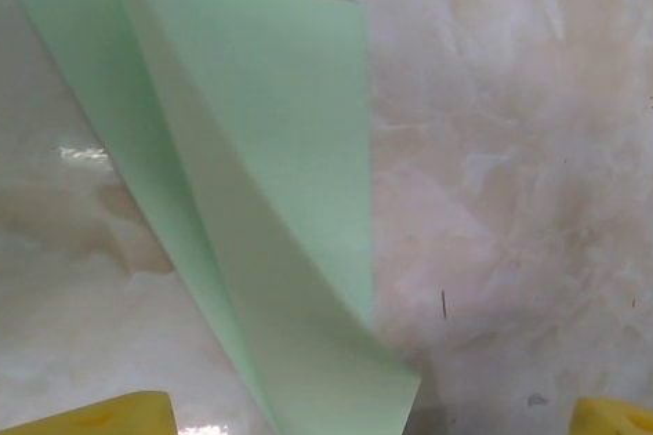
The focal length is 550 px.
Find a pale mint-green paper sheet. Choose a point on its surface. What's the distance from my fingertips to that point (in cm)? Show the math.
Where the fingertips would meet: pixel (374, 421), depth ≈ 9.4 cm
Pale mint-green paper sheet: pixel (222, 97), depth ≈ 12.9 cm
Forward = object depth − fingertip depth = 12.9 − 9.4 = 3.5 cm
Right of the fingertips ≈ -3.6 cm
Down from the fingertips ≈ -6.4 cm
Straight-line distance = √(forward² + right² + down²) = √(3.5² + (-3.6)² + (-6.4)²) = 8.1 cm
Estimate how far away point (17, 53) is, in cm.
10.4
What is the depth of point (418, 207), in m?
0.17
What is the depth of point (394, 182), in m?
0.16
